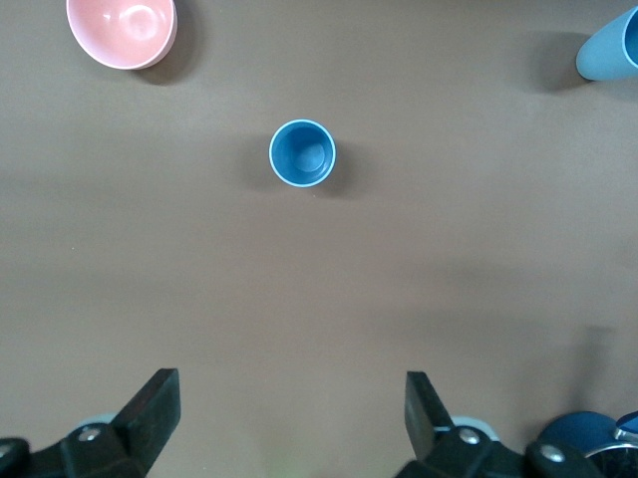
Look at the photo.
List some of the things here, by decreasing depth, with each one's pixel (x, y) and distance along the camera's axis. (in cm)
1. blue cup: [590, 432]; 58.4 cm
2. blue cup: [302, 152]; 55.3 cm
3. pink bowl: [118, 34]; 51.5 cm
4. blue cup: [611, 53]; 44.5 cm

